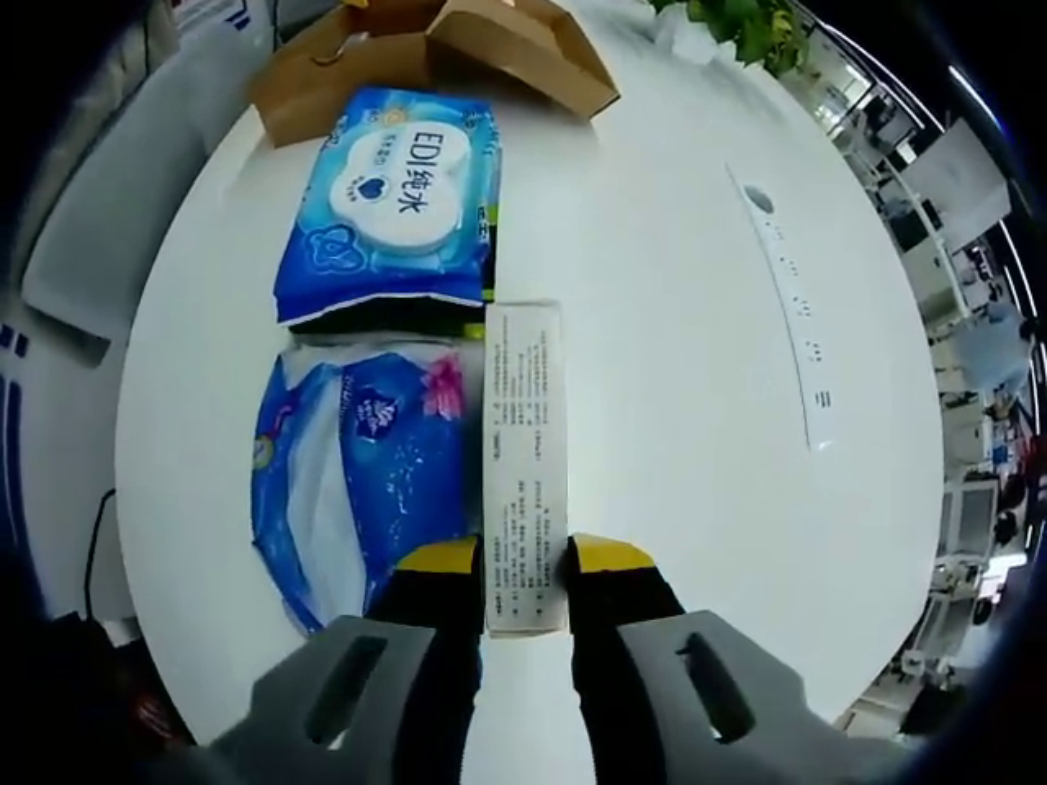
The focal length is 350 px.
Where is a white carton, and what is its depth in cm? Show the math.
Position in the image: (525, 417)
Endpoints: (483, 468), (565, 468)
Apparent span = 565 - 483 = 82 px
Actual span ~ 2.7 cm
Depth = focal length * actual span / apparent span = 350 * 2.7 / 82 = 11.5 cm
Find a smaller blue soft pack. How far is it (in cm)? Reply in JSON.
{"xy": [398, 213], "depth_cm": 14.6}
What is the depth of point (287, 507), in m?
0.10
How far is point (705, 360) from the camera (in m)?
0.20
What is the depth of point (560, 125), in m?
0.24
